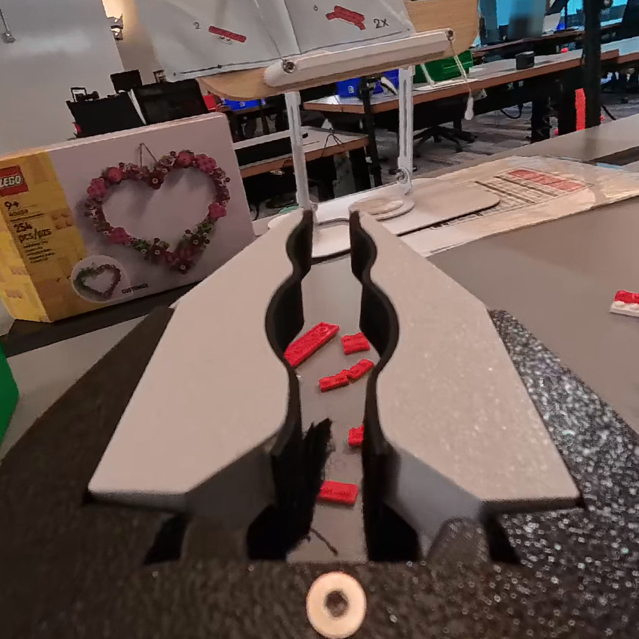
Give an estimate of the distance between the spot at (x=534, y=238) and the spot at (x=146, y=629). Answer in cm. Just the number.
41

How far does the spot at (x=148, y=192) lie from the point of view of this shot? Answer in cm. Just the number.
41

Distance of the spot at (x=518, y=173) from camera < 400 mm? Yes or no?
no

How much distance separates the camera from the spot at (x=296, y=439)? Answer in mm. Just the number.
80

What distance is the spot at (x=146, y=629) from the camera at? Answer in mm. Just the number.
52

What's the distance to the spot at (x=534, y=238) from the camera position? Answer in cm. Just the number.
40

